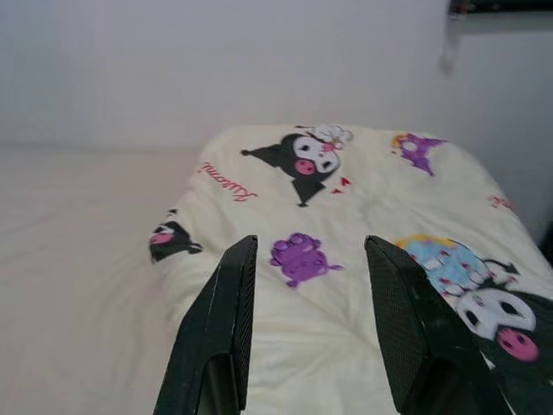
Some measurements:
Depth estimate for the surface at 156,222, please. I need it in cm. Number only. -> 70.5
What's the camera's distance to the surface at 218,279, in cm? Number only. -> 8.3
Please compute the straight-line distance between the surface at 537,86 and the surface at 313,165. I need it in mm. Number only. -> 577
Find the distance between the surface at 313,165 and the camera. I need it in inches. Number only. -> 29.1
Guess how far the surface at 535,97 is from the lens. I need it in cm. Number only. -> 83.6
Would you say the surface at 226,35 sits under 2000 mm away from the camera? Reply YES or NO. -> YES
